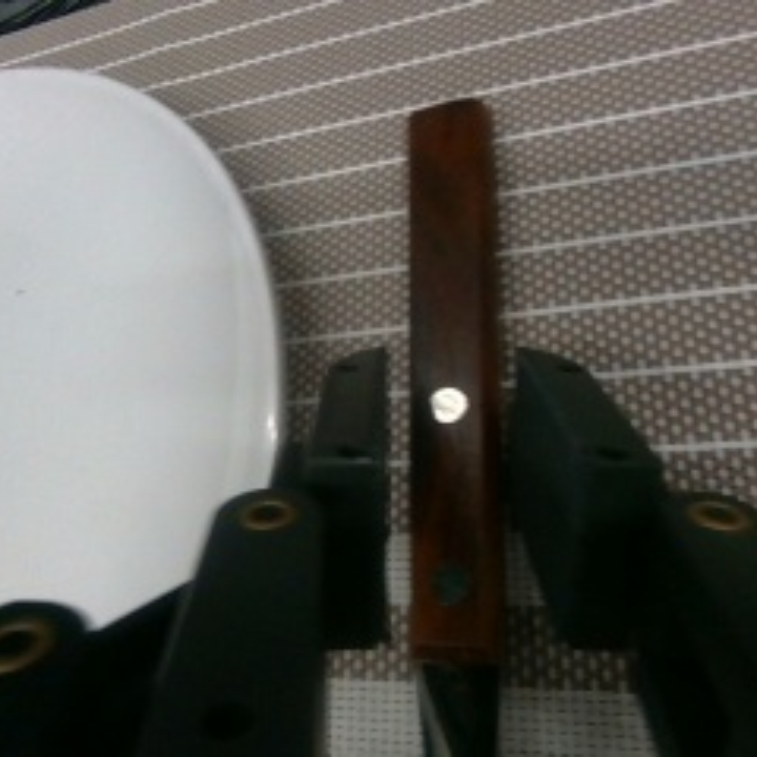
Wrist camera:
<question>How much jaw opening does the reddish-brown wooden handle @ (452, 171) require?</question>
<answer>I'd estimate 0.012 metres.</answer>
